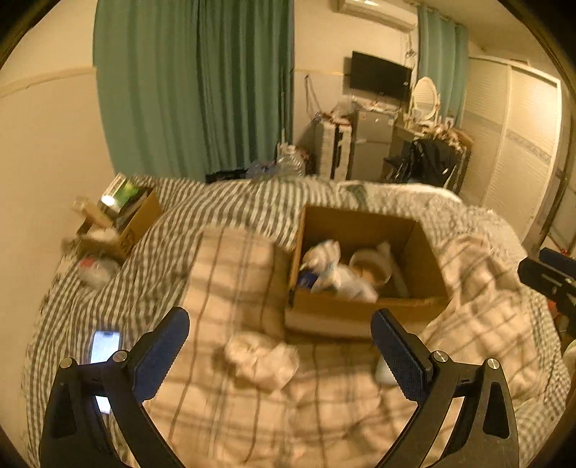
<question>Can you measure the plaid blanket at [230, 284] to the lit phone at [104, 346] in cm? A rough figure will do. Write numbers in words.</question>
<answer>twenty-nine centimetres</answer>
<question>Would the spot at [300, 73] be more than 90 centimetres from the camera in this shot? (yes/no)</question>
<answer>yes</answer>
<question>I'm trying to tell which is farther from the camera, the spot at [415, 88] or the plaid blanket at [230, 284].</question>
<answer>the spot at [415, 88]</answer>
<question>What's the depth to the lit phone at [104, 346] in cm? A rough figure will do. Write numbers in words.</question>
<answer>twenty-nine centimetres</answer>
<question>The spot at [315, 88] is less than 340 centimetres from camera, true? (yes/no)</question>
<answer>yes</answer>
